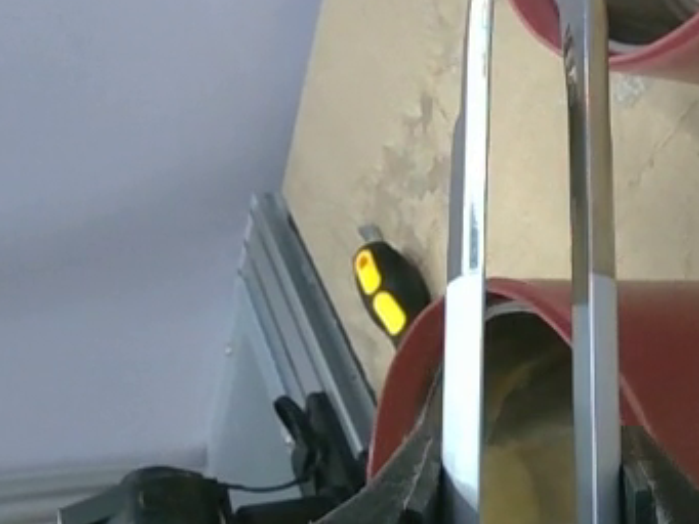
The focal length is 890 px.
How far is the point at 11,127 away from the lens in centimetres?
63.3

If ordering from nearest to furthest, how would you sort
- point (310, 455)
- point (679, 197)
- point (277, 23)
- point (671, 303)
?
point (671, 303) < point (679, 197) < point (310, 455) < point (277, 23)

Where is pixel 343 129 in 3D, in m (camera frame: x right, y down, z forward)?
(-0.001, -0.083, 0.578)

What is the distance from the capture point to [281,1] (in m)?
0.622

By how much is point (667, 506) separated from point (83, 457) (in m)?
0.803

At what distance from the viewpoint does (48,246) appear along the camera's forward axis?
69.4cm

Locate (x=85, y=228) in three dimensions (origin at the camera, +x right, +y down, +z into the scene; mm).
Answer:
(-184, -24, 694)

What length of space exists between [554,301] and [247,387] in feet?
1.898

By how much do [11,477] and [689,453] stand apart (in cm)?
76.8

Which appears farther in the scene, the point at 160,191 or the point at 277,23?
the point at 160,191

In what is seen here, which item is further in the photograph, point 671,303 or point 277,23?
point 277,23

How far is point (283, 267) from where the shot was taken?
661 mm

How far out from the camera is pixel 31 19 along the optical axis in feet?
1.949

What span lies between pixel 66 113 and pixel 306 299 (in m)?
0.197

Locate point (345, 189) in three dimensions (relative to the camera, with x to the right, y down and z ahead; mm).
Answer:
(0, -45, 573)

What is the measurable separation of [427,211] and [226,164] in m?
0.267

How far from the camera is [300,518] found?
1.652ft

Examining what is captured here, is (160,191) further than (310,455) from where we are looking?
Yes

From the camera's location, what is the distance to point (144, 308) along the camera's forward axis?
0.754 m

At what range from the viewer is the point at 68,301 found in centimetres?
73.1

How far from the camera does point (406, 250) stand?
0.486 m

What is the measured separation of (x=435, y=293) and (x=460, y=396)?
1.126 ft

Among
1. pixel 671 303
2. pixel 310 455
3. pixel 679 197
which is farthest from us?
pixel 310 455
